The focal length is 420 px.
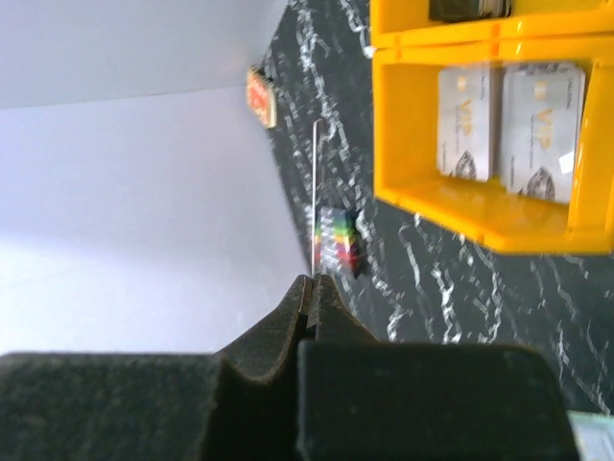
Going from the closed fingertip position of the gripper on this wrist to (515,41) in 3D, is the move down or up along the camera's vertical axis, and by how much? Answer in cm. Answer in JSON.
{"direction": "up", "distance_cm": 11.8}

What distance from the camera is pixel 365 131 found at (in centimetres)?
50.4

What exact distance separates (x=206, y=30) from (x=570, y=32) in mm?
593

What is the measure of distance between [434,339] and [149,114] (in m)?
0.661

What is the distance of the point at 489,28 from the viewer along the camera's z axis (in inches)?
8.69

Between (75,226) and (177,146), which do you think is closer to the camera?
(75,226)

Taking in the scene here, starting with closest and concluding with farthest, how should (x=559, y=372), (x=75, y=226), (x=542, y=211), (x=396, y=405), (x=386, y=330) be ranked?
(x=396, y=405) → (x=542, y=211) → (x=559, y=372) → (x=386, y=330) → (x=75, y=226)

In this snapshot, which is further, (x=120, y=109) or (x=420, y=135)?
(x=120, y=109)

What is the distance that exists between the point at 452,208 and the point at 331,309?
0.218 metres

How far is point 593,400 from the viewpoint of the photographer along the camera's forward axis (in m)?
0.299

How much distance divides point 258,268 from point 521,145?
59.9 centimetres

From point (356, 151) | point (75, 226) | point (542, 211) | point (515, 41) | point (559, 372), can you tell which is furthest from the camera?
point (75, 226)

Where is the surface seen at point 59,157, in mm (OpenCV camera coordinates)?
(-425, -127, 745)

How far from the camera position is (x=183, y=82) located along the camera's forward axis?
80.5 cm

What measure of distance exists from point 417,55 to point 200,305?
61.6 centimetres

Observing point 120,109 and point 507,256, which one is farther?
point 120,109

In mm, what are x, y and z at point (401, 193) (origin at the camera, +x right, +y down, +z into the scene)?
(78, -30, 338)

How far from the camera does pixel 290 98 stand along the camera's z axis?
2.246ft

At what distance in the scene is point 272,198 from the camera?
2.828 feet

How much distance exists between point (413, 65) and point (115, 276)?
0.617 meters

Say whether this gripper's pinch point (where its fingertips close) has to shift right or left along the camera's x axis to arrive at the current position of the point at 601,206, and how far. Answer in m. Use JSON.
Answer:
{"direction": "right", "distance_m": 0.167}

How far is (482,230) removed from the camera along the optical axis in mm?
260

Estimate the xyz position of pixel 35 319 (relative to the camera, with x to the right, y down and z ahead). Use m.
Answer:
(-0.430, 0.141, 0.682)

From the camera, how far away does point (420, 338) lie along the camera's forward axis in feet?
1.627

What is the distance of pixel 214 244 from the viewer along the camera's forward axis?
0.803 m

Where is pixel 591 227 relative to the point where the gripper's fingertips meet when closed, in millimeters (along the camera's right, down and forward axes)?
(165, -21, 82)

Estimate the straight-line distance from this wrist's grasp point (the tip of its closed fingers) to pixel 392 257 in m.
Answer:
0.377
